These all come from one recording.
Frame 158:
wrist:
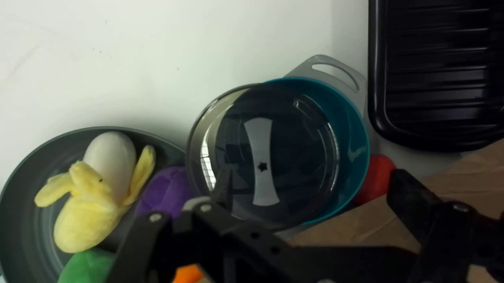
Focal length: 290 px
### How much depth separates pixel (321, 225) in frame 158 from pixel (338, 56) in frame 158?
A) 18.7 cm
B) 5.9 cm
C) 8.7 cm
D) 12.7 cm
B

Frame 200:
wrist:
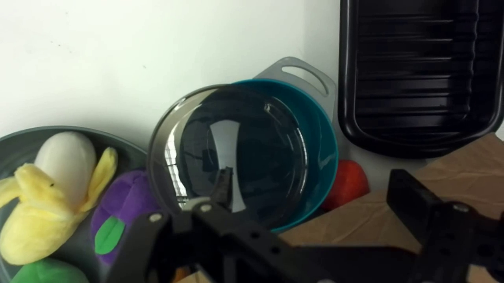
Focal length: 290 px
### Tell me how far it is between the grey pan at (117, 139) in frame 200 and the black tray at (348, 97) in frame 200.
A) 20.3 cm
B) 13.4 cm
A

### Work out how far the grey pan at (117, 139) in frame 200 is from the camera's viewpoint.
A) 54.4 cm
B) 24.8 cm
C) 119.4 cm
B

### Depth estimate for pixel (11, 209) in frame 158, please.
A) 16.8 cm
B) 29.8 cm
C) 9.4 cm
B

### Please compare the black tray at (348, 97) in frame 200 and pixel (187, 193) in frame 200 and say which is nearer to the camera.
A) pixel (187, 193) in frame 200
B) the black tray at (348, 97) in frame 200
A

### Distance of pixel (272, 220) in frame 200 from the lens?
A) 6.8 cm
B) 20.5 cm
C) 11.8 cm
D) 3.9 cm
B

